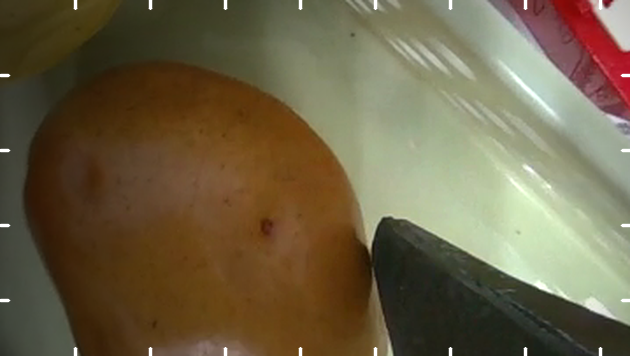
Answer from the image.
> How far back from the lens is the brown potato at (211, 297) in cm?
13.3 cm
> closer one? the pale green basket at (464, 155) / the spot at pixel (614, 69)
the spot at pixel (614, 69)
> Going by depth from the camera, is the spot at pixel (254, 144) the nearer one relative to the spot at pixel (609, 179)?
nope
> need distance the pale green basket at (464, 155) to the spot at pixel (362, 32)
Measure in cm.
3.7 cm
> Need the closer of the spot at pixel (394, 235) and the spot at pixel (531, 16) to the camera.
the spot at pixel (394, 235)
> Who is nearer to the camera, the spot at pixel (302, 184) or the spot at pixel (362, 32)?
the spot at pixel (302, 184)
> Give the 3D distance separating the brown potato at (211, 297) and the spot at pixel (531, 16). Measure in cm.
9.0 cm
